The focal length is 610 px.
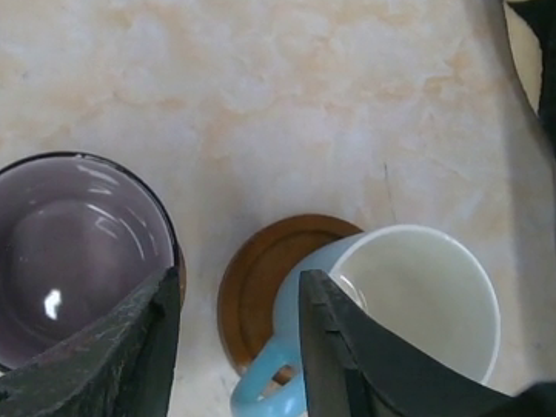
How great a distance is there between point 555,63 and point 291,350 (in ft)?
0.80

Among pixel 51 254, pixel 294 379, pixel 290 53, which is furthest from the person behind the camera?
pixel 290 53

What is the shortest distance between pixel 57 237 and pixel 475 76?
0.29 m

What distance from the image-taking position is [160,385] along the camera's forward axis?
117 mm

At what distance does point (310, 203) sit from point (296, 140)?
39 mm

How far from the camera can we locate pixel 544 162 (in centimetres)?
41.4

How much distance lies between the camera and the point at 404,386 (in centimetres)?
7.9

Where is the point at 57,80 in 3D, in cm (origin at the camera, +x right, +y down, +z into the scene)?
(-12.2, -7.1, 32.9)

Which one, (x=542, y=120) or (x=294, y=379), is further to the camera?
(x=542, y=120)

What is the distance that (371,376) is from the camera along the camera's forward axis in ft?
0.27

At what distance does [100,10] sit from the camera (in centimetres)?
34.2

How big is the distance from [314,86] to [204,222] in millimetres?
110

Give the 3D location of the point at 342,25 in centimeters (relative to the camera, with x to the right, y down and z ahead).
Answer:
(4.1, -11.7, 38.5)

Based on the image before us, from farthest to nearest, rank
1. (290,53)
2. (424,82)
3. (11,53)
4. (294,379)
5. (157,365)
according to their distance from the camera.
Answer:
(424,82) → (290,53) → (11,53) → (294,379) → (157,365)

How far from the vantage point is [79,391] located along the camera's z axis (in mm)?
75

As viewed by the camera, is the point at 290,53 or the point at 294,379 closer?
the point at 294,379

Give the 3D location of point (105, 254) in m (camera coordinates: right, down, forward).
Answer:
(-0.090, 0.024, 0.312)

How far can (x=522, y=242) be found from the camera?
1.312 feet

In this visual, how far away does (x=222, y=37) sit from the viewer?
0.36 m

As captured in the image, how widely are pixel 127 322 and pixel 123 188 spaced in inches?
5.86

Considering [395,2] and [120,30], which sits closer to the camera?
[120,30]

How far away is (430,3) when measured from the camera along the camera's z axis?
0.41 meters

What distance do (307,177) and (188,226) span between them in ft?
0.25
